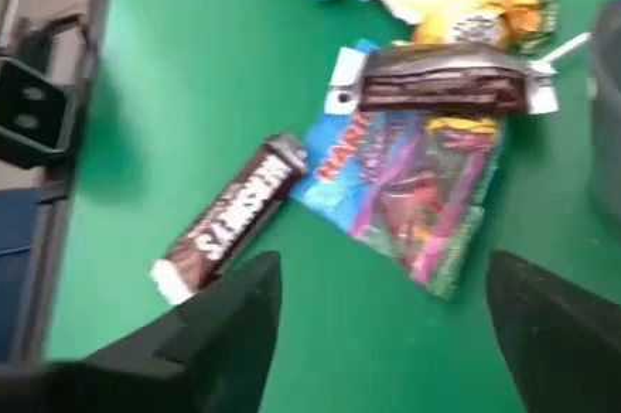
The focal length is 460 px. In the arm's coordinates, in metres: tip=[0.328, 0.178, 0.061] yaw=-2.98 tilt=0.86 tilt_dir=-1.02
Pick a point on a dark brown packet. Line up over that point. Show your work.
Dark brown packet: pixel (225, 227)
Where the gripper would land: (446, 313)
Gap right in the image ≈ -0.089 m
Gap up in the image ≈ 0.041 m
Image right, in the arm's axes = (cos(yaw), sin(yaw)) = (cos(-2.98), sin(-2.98)) = (-0.987, -0.161)
Image up, in the arm's axes = (-sin(yaw), cos(yaw)) = (0.161, -0.987)
Move = gap right × image right + gap up × image up = -0.089 × (-0.987, -0.161) + 0.041 × (0.161, -0.987) = (0.094, -0.026) m
New position = tip + move = (0.328, 0.178) + (0.094, -0.026) = (0.422, 0.152) m
Length of the move = √(0.094² + (-0.026)²) = 0.098 m
Lined up before the move (within 0.02 m)? 0.098 ≥ 0.02, so no
